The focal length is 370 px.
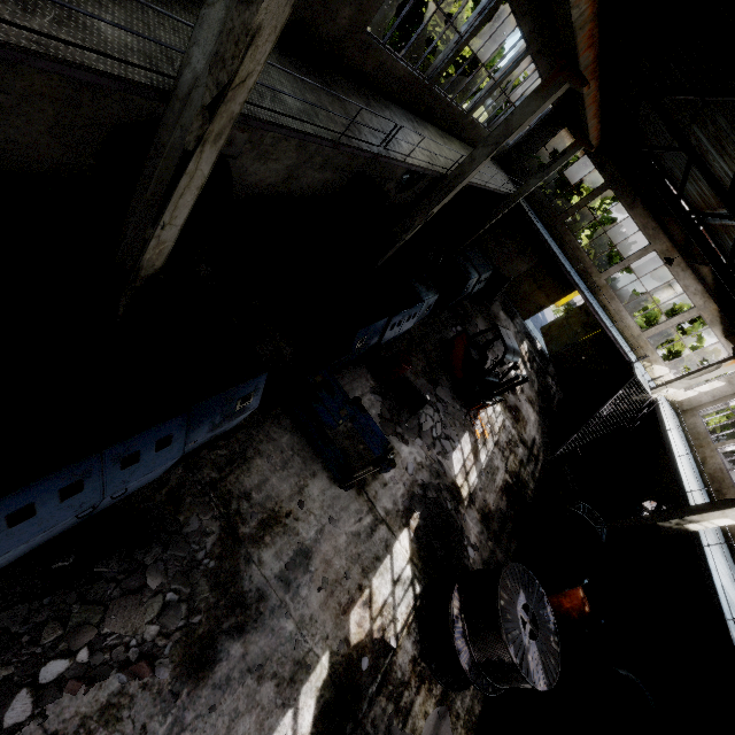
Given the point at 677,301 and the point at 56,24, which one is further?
the point at 677,301

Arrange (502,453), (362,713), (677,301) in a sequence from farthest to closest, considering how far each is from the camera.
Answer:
(677,301), (502,453), (362,713)

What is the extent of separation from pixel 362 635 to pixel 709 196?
19.7 metres

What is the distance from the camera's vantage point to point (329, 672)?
6.12 metres

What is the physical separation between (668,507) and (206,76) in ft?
67.6

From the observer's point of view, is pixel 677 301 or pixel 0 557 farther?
pixel 677 301

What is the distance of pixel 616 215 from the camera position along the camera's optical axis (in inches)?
2383

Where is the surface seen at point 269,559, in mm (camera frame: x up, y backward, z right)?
(-3321, -6344, -1695)

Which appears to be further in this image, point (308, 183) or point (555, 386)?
point (555, 386)

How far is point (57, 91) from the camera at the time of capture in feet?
18.4

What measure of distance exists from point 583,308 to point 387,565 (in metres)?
22.7

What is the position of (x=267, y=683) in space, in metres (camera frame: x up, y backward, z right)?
(-4.72, -5.48, -1.50)

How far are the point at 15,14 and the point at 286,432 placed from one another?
6540 mm

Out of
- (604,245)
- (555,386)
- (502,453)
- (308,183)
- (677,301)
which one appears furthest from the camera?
(677,301)

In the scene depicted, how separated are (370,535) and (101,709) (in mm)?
4882

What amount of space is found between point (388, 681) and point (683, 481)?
498 inches

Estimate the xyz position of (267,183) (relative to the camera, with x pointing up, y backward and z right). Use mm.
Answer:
(5306, -10578, -2892)

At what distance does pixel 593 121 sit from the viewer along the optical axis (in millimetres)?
14023

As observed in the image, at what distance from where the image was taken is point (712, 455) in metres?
16.8

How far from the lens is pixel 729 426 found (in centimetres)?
3816

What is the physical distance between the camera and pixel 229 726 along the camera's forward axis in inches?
196

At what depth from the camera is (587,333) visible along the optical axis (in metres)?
22.9

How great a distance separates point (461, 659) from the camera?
22.7 feet
